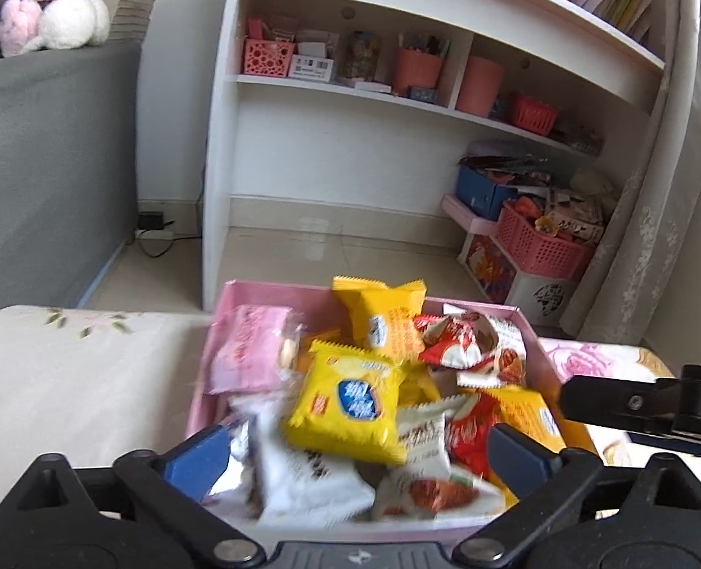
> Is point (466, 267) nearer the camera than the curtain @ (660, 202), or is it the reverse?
curtain @ (660, 202)
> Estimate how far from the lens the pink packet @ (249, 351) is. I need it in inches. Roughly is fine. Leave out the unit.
9
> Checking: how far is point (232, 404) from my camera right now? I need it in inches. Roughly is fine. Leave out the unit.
8
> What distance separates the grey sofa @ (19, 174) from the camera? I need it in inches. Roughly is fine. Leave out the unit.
16
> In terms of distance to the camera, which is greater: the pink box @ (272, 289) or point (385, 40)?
point (385, 40)
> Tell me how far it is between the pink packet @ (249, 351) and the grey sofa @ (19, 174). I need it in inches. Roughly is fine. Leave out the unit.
18
